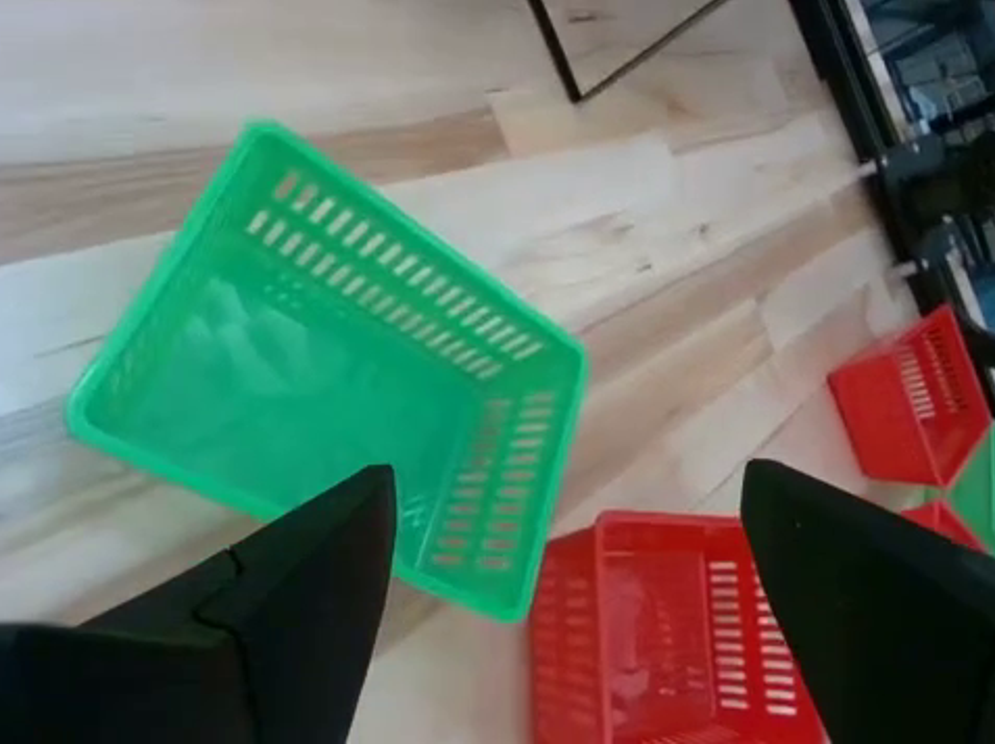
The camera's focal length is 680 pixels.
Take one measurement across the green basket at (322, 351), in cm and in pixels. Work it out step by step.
True span ≈ 15.1 cm
Edges: (155, 273), (565, 455)
Apparent span = √((565 - 155)² + (455 - 273)²) = 449 px
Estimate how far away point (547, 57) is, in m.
0.400
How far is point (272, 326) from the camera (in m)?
0.258
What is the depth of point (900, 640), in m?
0.069
